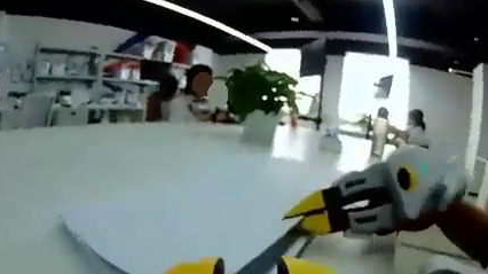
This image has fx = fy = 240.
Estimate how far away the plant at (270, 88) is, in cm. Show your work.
True size ~ 26.1 cm
Edges: (230, 95), (295, 84)
Apparent size = sqrt((295 - 230)**2 + (95 - 84)**2) = 66 px
Depth = focal length * true size / apparent size = 240 * 26.1 / 66 = 94.9 cm
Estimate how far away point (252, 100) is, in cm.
91.0
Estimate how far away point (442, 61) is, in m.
3.949
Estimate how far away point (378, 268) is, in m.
0.210
